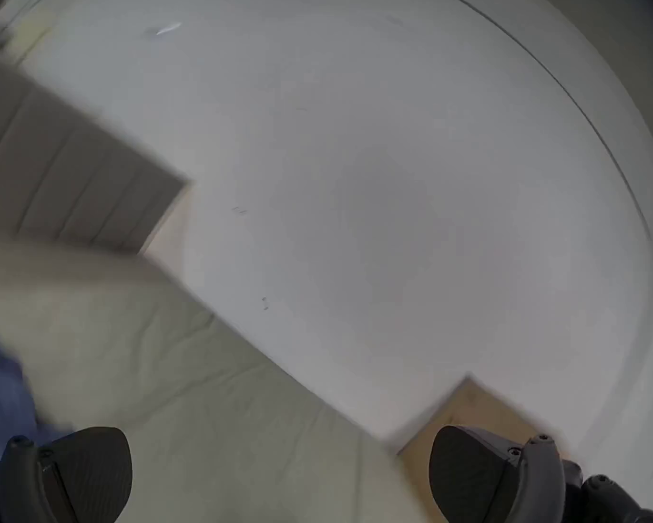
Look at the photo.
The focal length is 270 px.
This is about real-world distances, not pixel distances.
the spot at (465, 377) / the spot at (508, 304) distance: 15.6 inches
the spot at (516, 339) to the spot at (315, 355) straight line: 39.6 inches
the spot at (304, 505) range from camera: 14.9 inches
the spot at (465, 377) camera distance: 43.0 inches
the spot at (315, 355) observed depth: 41.7 inches
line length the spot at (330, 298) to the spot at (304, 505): 30.3 inches
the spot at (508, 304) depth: 44.0 inches
